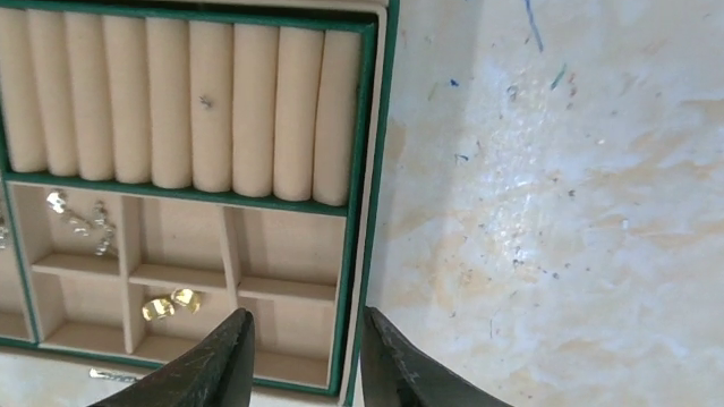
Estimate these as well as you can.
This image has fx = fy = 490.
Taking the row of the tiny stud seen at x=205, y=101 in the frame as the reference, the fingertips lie below it.
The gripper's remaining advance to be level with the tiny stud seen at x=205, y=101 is 79 millimeters.
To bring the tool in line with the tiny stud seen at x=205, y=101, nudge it left.
